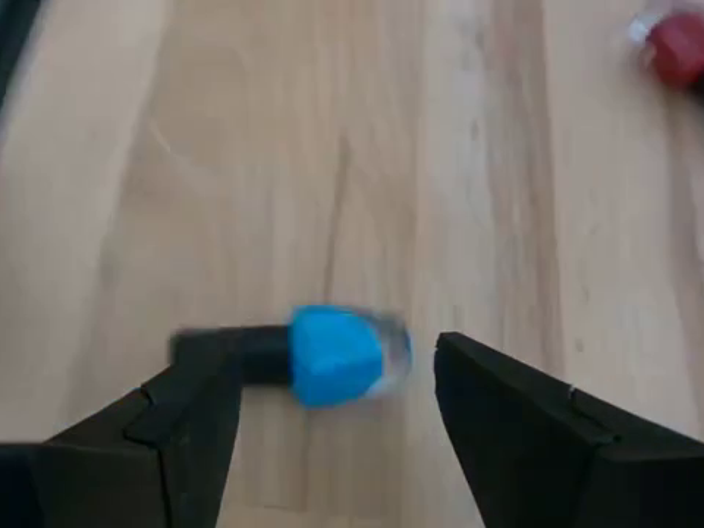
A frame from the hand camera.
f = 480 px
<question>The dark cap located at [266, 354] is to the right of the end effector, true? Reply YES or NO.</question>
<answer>NO</answer>
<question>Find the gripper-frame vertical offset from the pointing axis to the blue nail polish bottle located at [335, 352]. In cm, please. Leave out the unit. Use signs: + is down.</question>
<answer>0.4</answer>
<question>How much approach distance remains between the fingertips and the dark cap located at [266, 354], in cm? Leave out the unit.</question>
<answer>0.6</answer>
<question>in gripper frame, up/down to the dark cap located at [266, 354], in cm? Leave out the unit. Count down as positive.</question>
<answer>0.6</answer>
